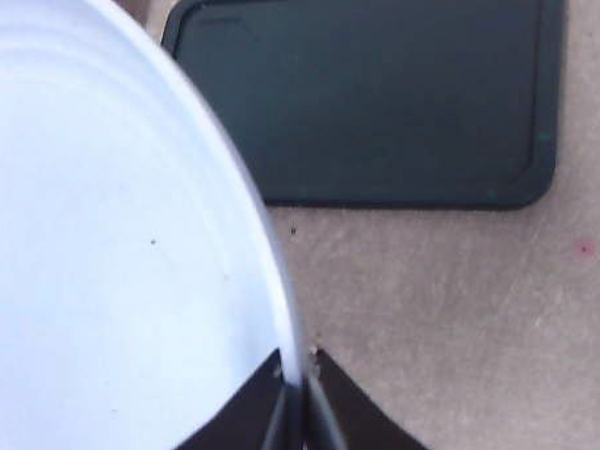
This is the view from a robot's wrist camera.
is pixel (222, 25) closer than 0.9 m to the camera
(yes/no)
yes
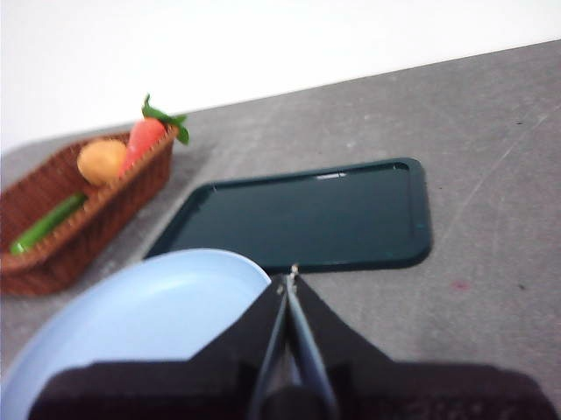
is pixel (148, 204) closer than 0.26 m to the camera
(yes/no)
no
